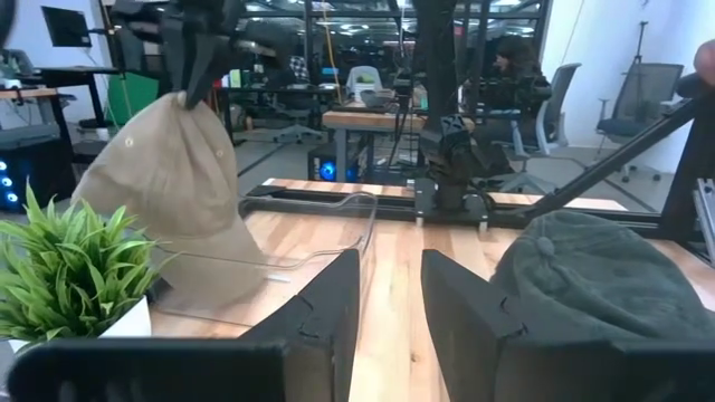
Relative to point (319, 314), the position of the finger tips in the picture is higher.
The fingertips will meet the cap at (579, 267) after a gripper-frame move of 171 millimetres right, 95 millimetres down and 167 millimetres forward.
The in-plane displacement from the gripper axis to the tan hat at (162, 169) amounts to 201 millimetres left and 31 millimetres down.
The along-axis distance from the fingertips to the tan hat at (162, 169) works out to 240 millimetres.
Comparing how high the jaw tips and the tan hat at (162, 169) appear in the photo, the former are lower.
